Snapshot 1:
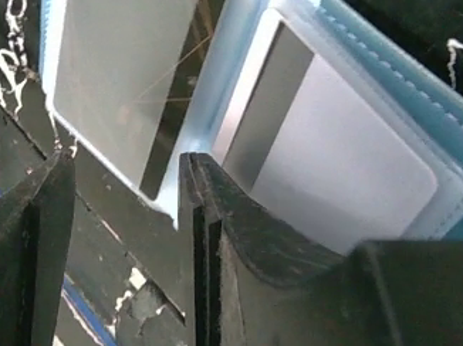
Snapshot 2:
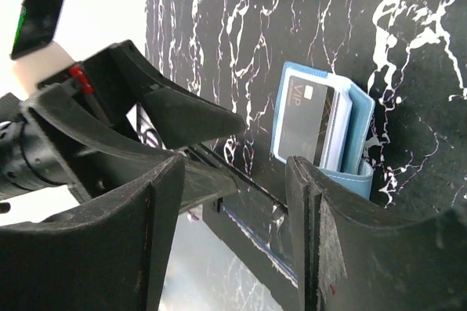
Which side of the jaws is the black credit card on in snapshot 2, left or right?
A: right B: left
A
